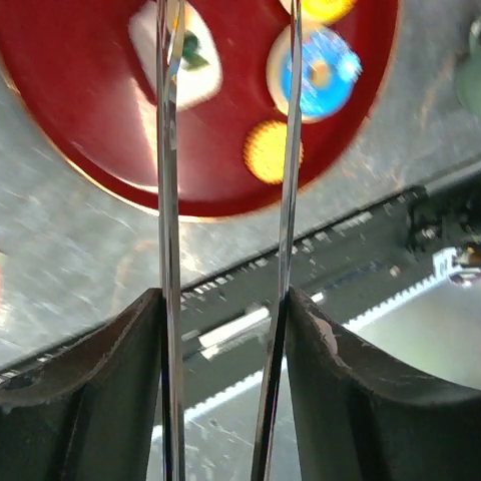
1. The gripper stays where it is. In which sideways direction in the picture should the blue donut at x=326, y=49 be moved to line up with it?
left
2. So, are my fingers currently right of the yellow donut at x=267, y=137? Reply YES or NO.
NO
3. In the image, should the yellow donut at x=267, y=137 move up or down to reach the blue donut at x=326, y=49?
up
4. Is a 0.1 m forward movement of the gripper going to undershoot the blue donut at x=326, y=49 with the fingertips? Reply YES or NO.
YES
